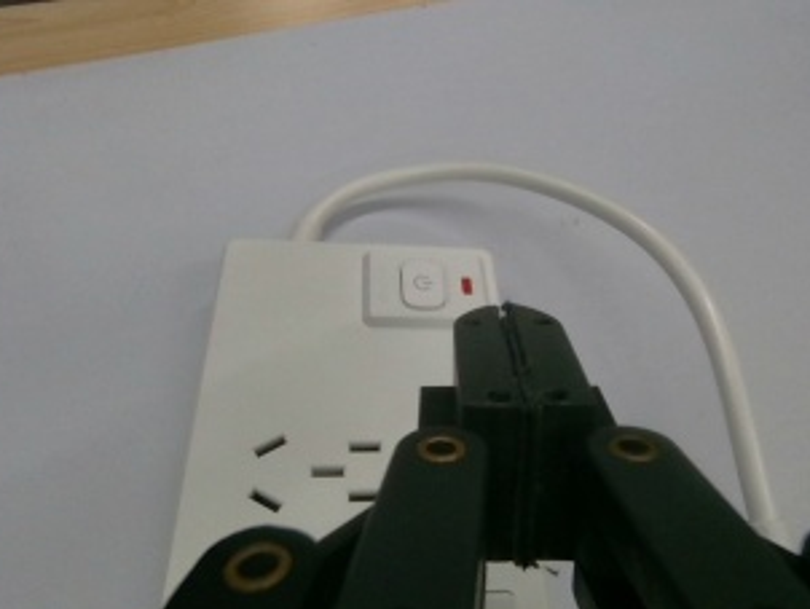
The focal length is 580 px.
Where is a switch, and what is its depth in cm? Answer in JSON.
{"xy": [419, 274], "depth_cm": 17.9}
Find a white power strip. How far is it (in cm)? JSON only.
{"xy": [333, 315], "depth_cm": 16.8}
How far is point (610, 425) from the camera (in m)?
0.082
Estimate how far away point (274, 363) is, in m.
0.157
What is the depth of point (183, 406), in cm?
17.1
